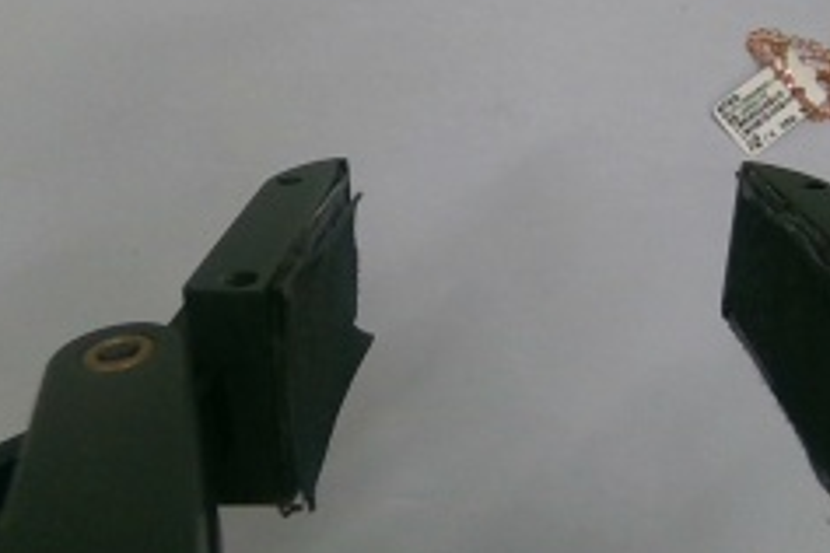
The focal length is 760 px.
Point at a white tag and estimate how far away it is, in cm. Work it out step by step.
Pixel: (758, 110)
Edge pixels: (740, 89), (775, 133)
Span in the image = sqrt((775 - 740)^2 + (133 - 89)^2) = 56 px
Physical span ≈ 1.4 cm
Depth = focal length * physical span / span in the image = 760 * 1.4 / 56 = 19.0 cm
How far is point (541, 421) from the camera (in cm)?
14.3
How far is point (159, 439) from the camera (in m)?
0.064
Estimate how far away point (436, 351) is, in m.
0.144
